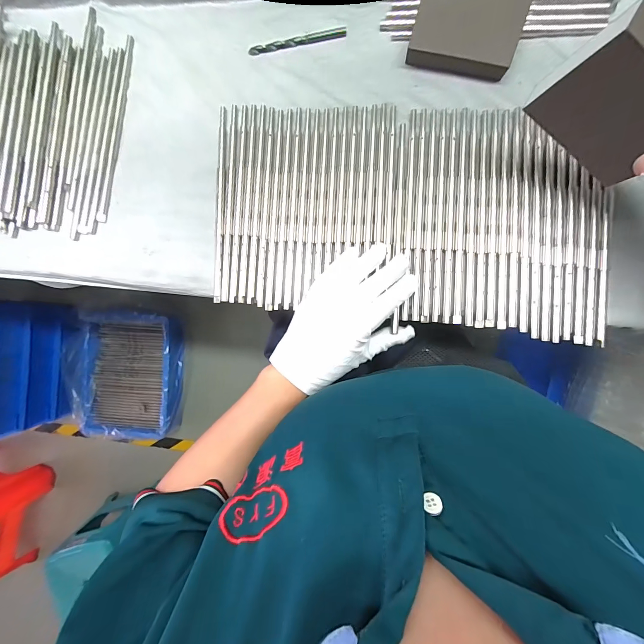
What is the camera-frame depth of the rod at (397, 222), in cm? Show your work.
Edges: (400, 131), (399, 325)
Actual size across the view: about 19.7 cm
Size in the image = sqrt((400 - 399)^2 + (325 - 131)^2) = 194 px
Focal length: about 310 px
Distance = focal length * actual size / size in the image = 310 * 19.7 / 194 = 31.5 cm
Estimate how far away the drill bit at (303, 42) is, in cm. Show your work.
Edges: (247, 52), (347, 31)
Actual size across the view: about 10.9 cm
Size in the image = sqrt((347 - 247)^2 + (52 - 31)^2) = 102 px
Distance = focal length * actual size / size in the image = 310 * 10.9 / 102 = 33.1 cm
